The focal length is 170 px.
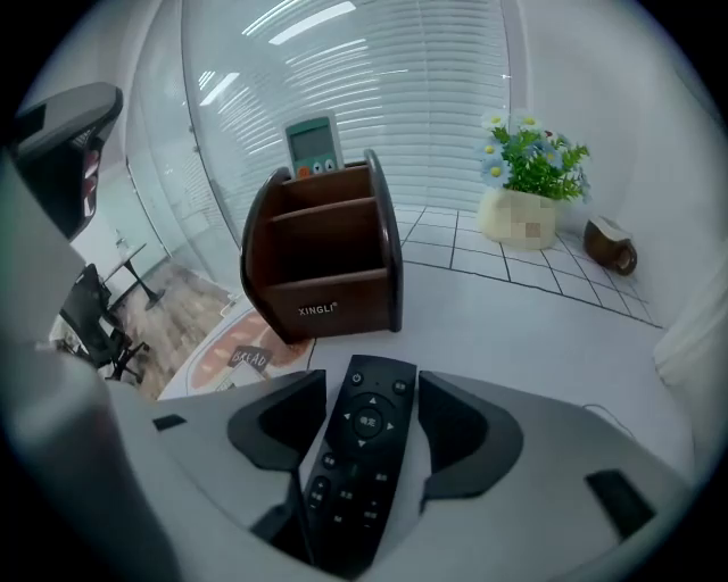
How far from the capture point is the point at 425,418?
0.092 m

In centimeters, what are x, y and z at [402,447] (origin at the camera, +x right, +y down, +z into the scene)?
(2.1, 9.7, 8.2)

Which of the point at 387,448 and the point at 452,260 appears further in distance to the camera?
the point at 452,260

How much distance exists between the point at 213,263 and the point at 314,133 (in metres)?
1.641

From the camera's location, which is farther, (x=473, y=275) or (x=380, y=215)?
(x=473, y=275)

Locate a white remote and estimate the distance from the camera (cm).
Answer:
[309, 147], 14.2 cm

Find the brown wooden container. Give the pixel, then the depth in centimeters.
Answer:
(324, 256), 13.9 centimeters

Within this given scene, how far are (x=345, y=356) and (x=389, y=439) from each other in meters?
0.065

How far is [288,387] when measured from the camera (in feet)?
0.256

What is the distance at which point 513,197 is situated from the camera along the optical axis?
169 mm

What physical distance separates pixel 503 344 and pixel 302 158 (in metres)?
0.252

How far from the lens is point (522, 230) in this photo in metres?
0.185

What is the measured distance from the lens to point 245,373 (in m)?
0.100

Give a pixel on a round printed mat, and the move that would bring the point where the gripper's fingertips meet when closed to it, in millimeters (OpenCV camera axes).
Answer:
[233,346], offset (-124, 3, 33)

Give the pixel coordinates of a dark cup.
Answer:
[610,243]

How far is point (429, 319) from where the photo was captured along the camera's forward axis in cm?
14.1

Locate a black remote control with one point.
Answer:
(358,455)

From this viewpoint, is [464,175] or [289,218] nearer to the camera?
[289,218]

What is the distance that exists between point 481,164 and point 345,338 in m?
0.235

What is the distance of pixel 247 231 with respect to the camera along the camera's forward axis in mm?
99

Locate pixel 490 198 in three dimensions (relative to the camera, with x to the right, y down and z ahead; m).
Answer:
(0.176, -0.129, 0.199)

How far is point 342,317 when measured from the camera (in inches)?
4.82
